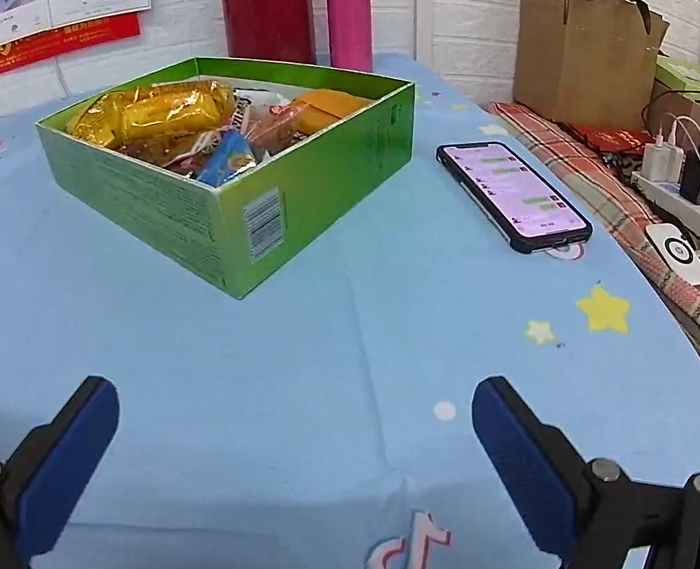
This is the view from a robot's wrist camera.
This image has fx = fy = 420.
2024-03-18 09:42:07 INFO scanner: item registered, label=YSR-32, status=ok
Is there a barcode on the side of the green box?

Yes, a barcode is visible on the side of the green box.

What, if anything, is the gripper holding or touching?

Nothing at all

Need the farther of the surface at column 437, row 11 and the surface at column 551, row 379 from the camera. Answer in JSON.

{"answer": "surface at column 437, row 11"}

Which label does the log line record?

YSR-32

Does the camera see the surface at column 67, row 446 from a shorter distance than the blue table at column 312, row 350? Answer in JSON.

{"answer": true}

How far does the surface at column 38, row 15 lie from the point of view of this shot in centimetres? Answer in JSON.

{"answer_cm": 47.2}

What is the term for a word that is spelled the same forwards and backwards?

Such a word is called a palindrome.

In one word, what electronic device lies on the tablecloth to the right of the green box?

Phone

